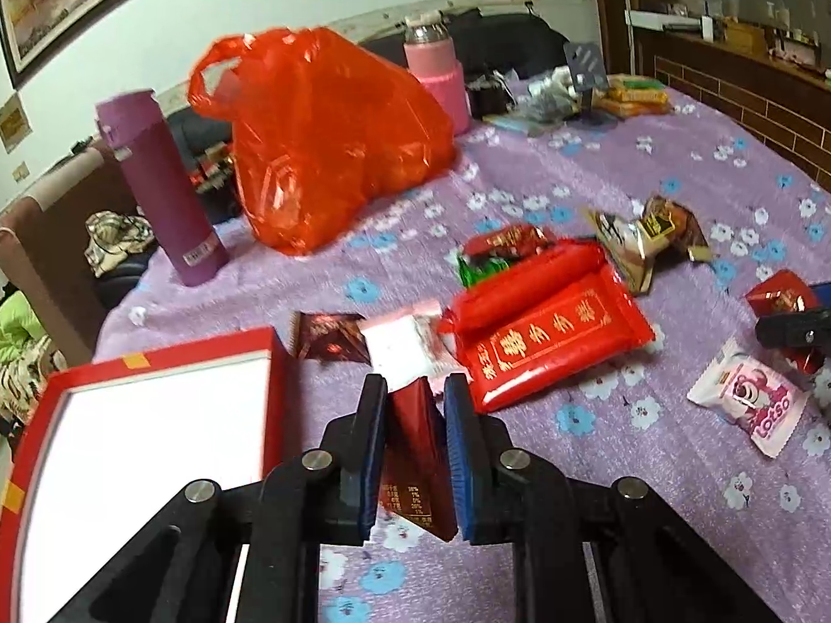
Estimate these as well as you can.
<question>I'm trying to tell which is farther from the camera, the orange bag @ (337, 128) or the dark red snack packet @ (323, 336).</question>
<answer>The orange bag sits farther back.</answer>
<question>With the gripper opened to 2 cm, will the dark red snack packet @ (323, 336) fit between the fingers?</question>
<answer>No</answer>
